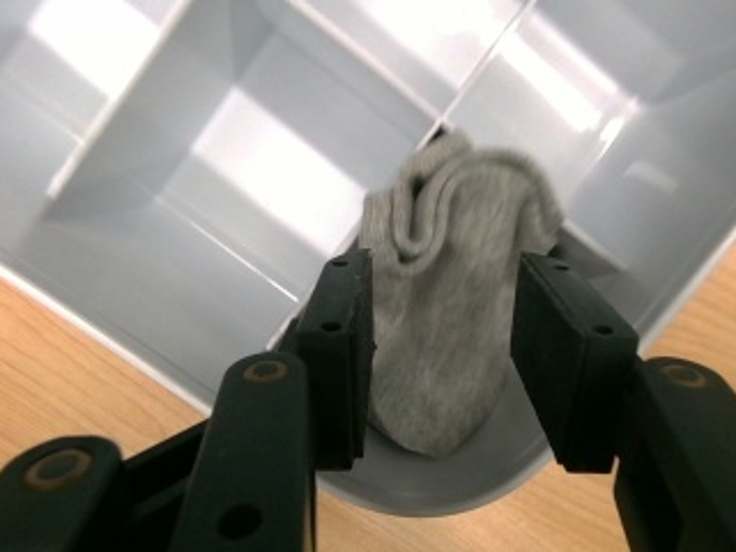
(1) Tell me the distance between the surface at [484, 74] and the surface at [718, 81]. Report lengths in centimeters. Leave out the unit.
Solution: 7.3
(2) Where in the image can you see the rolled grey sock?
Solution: [447, 311]
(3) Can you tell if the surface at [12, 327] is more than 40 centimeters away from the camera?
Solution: No.
